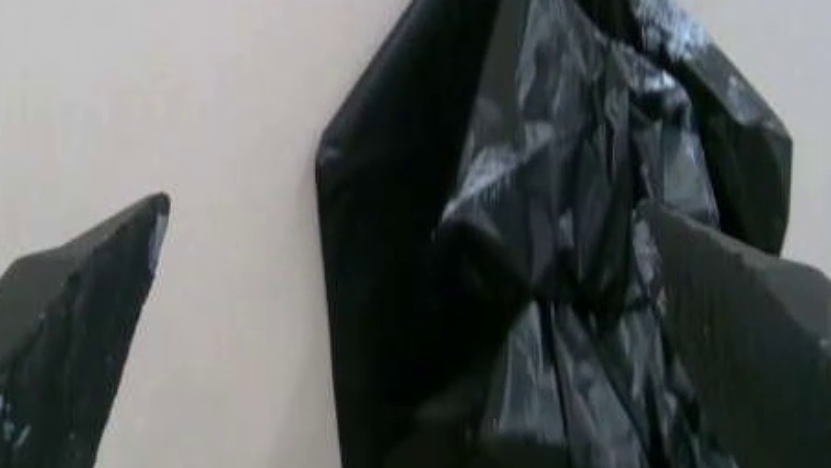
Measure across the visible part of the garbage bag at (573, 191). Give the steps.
Physical size ≈ 25.9 cm
Endpoints: (317, 189), (787, 193)
Apparent size = √((787 − 317)² + (193 − 189)²) = 470 px
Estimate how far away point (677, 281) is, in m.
0.109
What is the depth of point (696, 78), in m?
0.320
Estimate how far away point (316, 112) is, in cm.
37.2
